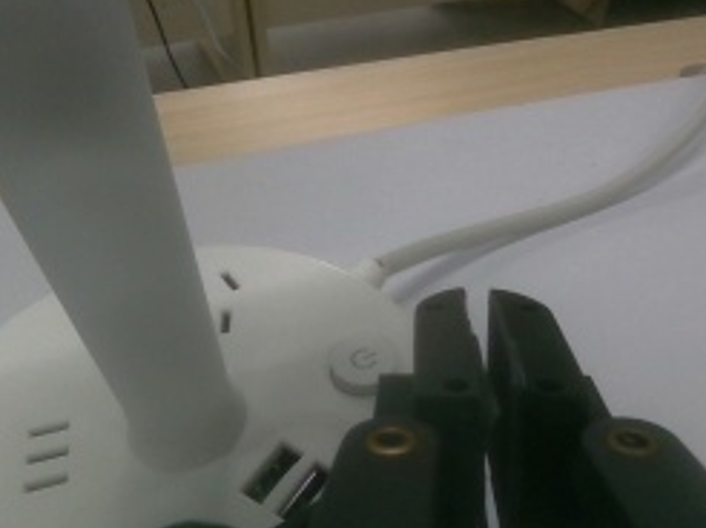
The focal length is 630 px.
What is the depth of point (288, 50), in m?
1.47
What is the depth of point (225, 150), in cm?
28.2
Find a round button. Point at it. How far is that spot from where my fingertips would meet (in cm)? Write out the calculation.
Where the fingertips would meet: at (469, 345), depth ≈ 11.4 cm
Round button: at (363, 357), depth ≈ 14.3 cm
Forward = object depth - fingertip depth = 14.3 - 11.4 = 2.9 cm
Right of the fingertips ≈ -2.2 cm
Down from the fingertips ≈ 0.5 cm
Distance = sqrt(forward^2 + right^2 + down^2) = sqrt(2.9^2 + (-2.2)^2 + 0.5^2) = 3.7 cm
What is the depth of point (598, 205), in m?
0.23
